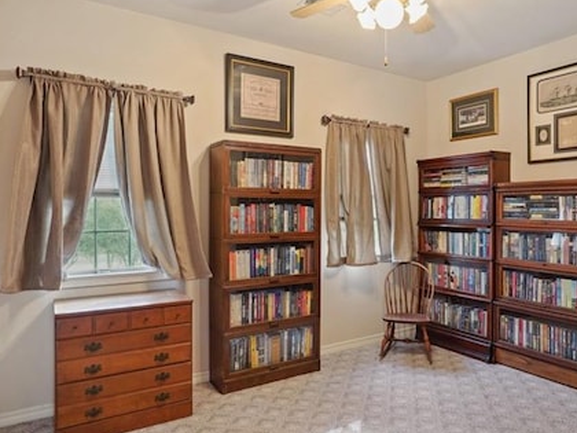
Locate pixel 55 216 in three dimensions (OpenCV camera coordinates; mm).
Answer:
(-1395, 2, 2800)

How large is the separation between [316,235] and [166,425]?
174 cm

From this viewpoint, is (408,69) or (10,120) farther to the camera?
(408,69)

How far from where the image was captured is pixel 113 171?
321 cm

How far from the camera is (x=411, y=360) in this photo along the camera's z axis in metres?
3.86

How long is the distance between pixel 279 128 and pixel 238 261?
1.22 metres

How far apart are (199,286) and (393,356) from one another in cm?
186

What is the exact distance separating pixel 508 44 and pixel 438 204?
1.54 m

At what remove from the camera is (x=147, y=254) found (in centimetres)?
315

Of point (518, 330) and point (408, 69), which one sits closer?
point (518, 330)

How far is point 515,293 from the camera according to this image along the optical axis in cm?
366

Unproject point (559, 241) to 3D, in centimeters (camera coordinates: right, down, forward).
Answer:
(213, 19, 336)

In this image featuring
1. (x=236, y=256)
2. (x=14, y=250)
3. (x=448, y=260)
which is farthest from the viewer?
(x=448, y=260)

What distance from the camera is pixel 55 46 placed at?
9.87 ft

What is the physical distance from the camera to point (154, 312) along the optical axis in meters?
2.83

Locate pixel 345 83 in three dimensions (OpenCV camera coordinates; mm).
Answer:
(549, -1259, 4225)

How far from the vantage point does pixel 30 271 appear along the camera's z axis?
9.21 ft

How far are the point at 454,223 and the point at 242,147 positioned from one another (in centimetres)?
215

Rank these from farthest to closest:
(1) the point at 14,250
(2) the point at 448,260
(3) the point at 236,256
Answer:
(2) the point at 448,260
(3) the point at 236,256
(1) the point at 14,250

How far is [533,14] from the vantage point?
310 cm

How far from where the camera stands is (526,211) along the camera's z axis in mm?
3600

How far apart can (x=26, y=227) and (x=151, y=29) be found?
1621 mm

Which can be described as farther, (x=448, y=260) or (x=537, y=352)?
(x=448, y=260)
